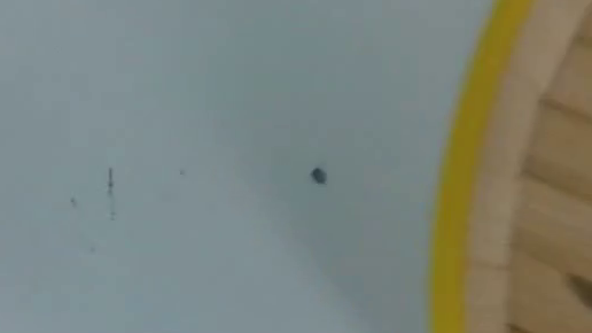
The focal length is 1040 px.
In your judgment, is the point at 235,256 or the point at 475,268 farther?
the point at 235,256

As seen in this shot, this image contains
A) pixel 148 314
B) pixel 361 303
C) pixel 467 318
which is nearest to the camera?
pixel 467 318

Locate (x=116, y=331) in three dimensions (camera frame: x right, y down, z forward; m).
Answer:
(-0.048, 0.044, 0.274)

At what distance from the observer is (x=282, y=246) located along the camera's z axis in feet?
0.844

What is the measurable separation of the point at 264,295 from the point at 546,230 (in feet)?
0.280

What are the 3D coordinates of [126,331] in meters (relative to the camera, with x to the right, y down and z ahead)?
(-0.045, 0.044, 0.273)

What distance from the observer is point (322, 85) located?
26.2 centimetres

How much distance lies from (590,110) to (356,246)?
7.3 centimetres

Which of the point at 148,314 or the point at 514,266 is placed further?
the point at 148,314

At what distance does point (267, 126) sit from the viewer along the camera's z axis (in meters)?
0.266

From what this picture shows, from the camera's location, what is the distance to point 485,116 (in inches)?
7.01

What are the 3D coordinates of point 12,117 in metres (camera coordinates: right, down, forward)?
(-0.082, -0.014, 0.304)

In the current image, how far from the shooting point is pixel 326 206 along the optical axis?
254mm

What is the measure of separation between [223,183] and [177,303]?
33 millimetres

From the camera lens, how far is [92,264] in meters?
0.282

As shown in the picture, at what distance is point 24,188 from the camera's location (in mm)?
297

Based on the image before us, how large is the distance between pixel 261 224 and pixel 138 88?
0.056 metres

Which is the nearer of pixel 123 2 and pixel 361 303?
pixel 361 303

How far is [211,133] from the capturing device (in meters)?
0.273

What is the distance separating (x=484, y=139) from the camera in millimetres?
179

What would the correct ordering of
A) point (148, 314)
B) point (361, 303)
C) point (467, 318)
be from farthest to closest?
1. point (148, 314)
2. point (361, 303)
3. point (467, 318)

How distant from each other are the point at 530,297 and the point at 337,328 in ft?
0.209

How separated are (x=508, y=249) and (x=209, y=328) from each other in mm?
94
